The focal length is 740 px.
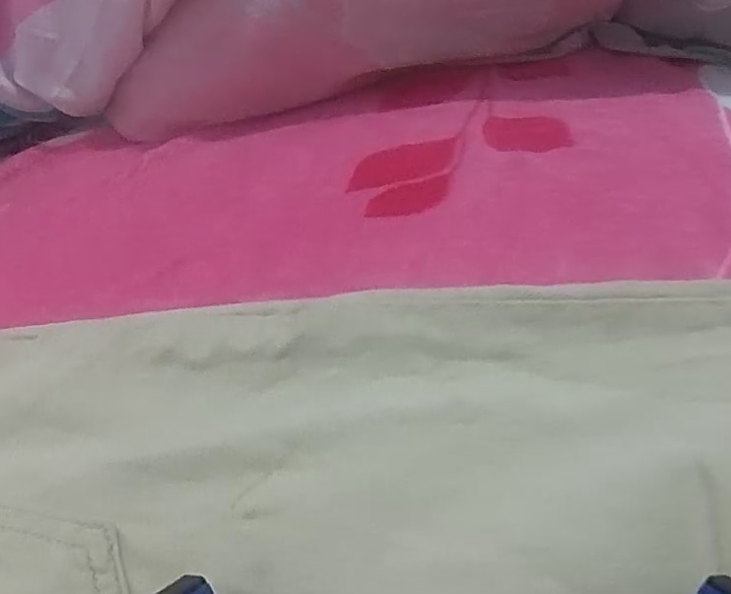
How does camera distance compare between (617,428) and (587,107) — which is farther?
(587,107)

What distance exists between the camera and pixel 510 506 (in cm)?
15.3

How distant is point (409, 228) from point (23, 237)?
0.203 meters

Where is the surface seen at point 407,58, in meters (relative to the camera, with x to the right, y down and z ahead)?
(0.021, -0.134, 0.396)

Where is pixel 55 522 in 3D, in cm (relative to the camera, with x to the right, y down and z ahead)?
(-8.0, 5.3, 16.7)

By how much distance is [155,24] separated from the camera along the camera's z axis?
1.268ft

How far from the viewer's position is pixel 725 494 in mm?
145

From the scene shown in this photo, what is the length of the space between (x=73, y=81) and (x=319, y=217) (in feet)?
0.716

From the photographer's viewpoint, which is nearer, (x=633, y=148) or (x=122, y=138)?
(x=633, y=148)

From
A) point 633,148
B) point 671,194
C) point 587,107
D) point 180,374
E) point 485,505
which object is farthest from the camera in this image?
point 587,107

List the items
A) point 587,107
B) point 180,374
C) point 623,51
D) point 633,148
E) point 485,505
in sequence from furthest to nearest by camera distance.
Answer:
point 623,51 → point 587,107 → point 633,148 → point 180,374 → point 485,505

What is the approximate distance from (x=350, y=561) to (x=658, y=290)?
0.393 ft

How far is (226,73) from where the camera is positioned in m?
0.390

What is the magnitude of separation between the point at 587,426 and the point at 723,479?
0.117 ft

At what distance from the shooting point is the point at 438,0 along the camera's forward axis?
365 millimetres

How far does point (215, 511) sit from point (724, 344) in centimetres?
14.1

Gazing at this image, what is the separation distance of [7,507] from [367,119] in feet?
0.905

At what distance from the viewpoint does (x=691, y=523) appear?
14.1 cm

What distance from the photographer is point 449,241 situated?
0.272m

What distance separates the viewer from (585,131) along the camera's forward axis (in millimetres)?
342

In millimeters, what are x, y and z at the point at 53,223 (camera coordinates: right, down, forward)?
(-160, -42, 353)

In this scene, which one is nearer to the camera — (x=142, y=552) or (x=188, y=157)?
(x=142, y=552)

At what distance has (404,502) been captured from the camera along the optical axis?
0.158 meters
